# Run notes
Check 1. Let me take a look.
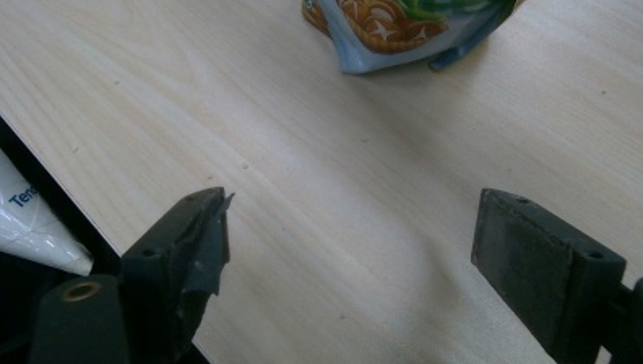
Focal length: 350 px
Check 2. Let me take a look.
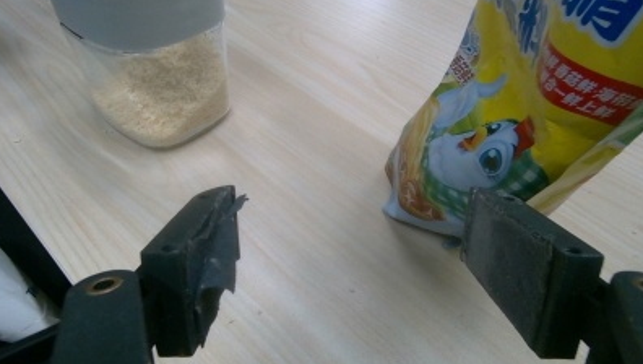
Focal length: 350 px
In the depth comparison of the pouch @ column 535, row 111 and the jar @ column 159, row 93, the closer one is the pouch.
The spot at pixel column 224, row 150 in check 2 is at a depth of 22.2 cm.
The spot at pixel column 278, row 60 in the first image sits 15.0 cm from the camera.
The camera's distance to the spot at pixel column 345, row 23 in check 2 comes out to 35.4 cm.
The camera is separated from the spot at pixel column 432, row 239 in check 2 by 19.8 cm.
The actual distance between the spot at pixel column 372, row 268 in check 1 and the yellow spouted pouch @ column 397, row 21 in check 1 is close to 8.0 cm.
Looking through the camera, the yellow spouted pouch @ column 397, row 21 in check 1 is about 11.4 cm away.
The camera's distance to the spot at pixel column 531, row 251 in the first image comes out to 7.5 cm.
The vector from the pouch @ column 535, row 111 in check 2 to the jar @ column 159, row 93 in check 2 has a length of 18.0 cm.
